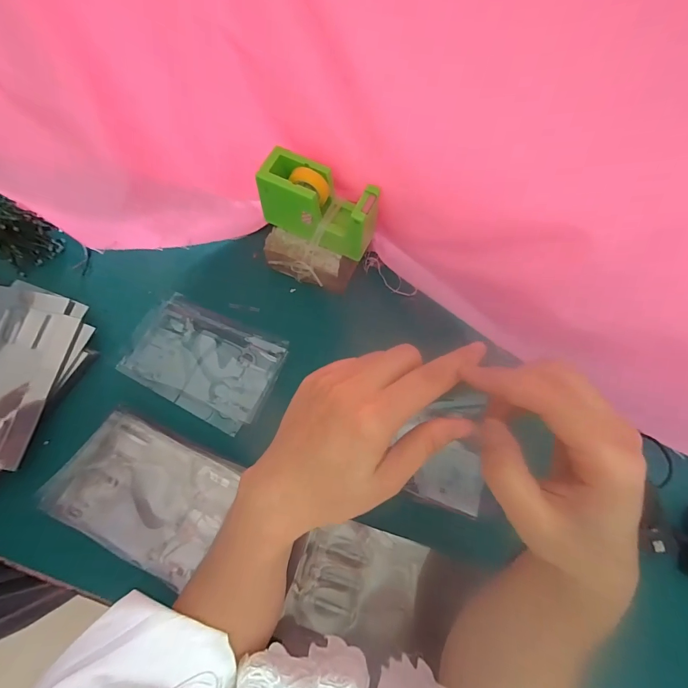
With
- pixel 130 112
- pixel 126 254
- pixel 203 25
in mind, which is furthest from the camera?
pixel 126 254

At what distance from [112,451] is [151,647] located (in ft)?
0.695

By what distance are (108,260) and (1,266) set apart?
0.442 feet

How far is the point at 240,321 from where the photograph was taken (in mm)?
463

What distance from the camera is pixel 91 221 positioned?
45.1 cm

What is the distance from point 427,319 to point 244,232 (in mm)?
280

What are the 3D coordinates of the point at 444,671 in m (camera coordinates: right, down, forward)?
(0.084, 0.271, 0.297)

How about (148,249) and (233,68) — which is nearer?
(233,68)

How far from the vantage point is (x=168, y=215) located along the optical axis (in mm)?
466

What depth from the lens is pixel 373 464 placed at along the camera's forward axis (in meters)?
0.177

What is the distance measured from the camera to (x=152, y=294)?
1.488 feet

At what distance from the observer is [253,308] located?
47.0 centimetres

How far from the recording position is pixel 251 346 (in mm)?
431

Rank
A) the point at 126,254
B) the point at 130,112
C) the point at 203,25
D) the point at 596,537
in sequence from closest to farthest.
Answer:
the point at 596,537 < the point at 203,25 < the point at 130,112 < the point at 126,254

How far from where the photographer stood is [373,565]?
1.429 ft

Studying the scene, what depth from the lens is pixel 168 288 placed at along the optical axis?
46.1cm

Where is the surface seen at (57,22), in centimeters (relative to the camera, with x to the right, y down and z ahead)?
(-28.8, -32.4, 36.1)

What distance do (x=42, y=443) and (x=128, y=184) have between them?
0.314 metres

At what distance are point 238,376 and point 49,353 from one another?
0.687 feet

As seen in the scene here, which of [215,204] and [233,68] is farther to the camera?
[215,204]

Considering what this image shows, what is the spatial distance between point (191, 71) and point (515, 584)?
55.0 cm

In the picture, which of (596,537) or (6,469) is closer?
(596,537)

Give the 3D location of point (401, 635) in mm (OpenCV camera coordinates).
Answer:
(65, 331, 408)
